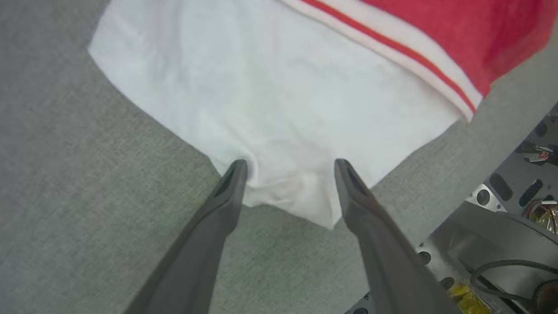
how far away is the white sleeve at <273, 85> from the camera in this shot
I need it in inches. 4.1
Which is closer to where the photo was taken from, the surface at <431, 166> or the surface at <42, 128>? surface at <42, 128>
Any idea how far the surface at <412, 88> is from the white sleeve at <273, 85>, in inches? 2.8
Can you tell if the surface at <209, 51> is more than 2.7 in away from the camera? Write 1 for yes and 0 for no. 1
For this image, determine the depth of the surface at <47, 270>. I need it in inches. 4.4
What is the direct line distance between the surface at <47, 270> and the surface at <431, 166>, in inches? 8.6
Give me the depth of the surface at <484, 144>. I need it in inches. 5.1
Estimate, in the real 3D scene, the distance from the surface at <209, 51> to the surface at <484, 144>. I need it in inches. 6.6
